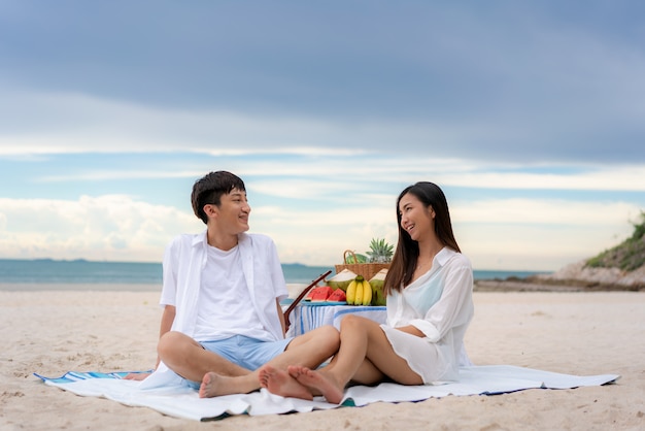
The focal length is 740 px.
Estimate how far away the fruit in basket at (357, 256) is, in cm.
611.3
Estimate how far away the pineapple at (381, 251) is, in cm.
607.4
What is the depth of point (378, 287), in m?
5.664
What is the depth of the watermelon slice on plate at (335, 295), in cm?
577.0
